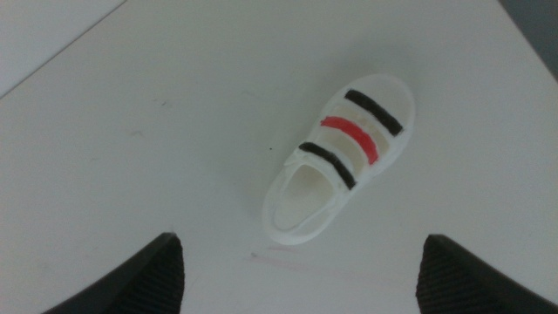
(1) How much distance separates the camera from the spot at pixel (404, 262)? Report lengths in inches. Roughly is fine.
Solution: 11
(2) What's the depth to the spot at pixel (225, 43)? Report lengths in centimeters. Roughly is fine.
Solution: 31
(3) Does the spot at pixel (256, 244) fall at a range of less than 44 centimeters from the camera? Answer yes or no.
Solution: yes
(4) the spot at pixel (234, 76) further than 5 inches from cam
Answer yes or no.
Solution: yes
